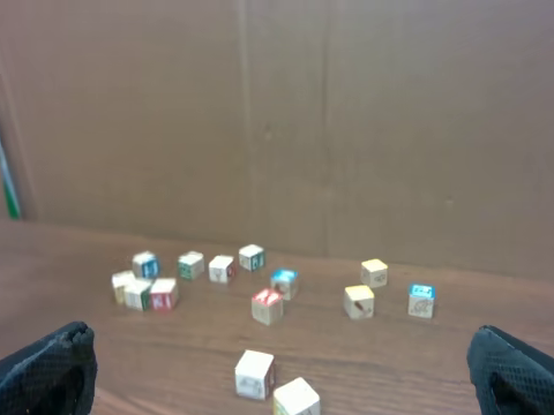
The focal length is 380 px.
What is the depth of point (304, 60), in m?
0.586
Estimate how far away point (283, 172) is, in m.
0.656
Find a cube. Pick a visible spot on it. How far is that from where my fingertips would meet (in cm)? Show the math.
Where the fingertips would meet: at (290, 343), depth ≈ 9.5 cm
Cube: at (254, 368), depth ≈ 36.2 cm
Ahead = object depth - fingertip depth = 36.2 - 9.5 = 26.7 cm
Right of the fingertips ≈ -3.5 cm
Down from the fingertips ≈ 12.3 cm
Distance = √(ahead² + right² + down²) = √(26.7² + (-3.5)² + 12.3²) = 29.6 cm
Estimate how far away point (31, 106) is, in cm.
87.1
